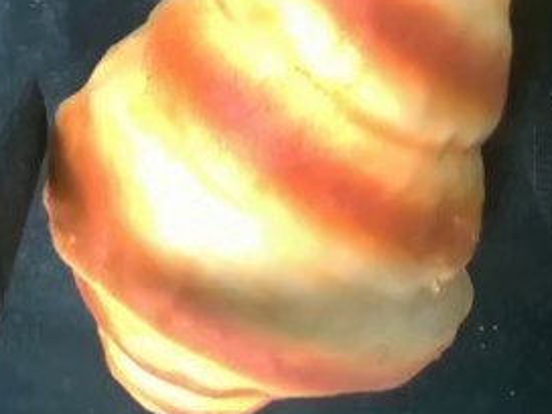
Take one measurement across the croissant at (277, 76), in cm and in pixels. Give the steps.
Real size ≈ 6.2 cm
Opposite edges: (118, 44), (497, 122)
Size in the image = √((497 − 118)² + (122 − 44)²) = 387 px
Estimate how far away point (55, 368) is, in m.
0.18
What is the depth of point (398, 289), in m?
0.10
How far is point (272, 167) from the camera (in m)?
0.09
